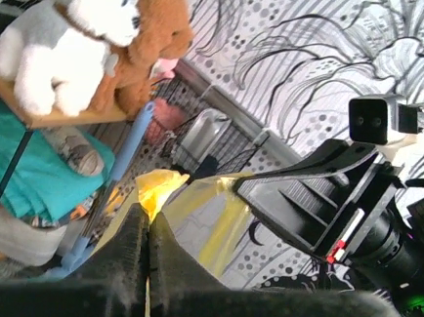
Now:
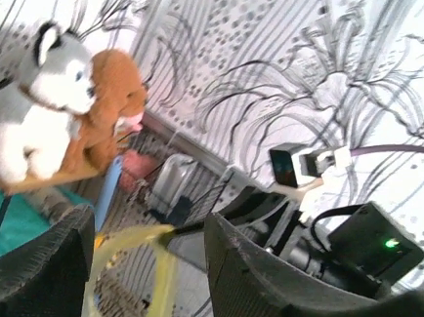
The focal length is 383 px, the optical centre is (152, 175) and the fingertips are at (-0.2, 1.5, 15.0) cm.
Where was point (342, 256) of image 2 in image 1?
out of view
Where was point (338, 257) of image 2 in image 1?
[421, 231]
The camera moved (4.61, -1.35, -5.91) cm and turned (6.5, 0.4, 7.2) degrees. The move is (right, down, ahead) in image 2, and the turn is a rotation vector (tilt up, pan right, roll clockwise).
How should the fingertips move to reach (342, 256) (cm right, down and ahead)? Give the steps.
Same point in image 1: out of view, so can't triangulate
Depth by eye ≈ 33.9 cm
Right of the camera ≈ 17.0 cm
Down from the camera ≈ 7.2 cm
Offset = (right, down, depth) − fingertips = (17.0, 7.2, 33.9) − (-0.2, 1.5, 15.0) = (17.2, 5.7, 18.9) cm
If I closed now, would that point be between the fingertips? no
